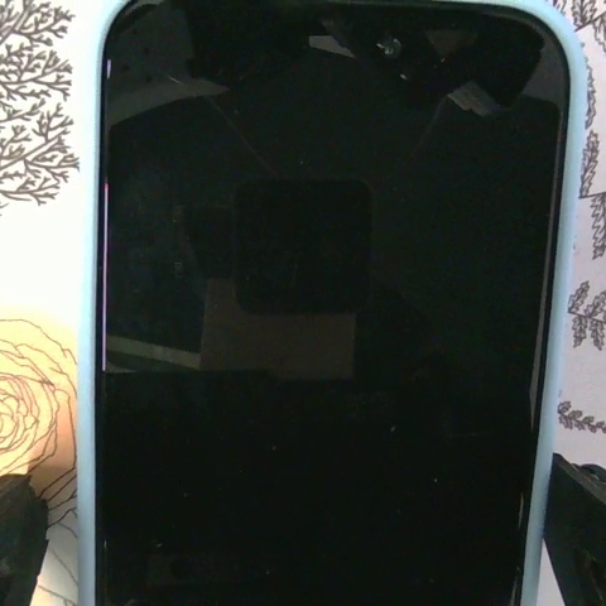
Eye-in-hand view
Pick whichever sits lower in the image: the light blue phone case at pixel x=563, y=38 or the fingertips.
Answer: the fingertips
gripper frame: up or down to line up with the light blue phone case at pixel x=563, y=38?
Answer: up
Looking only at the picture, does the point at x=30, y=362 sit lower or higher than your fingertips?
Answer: higher
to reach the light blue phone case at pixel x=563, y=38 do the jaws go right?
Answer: yes
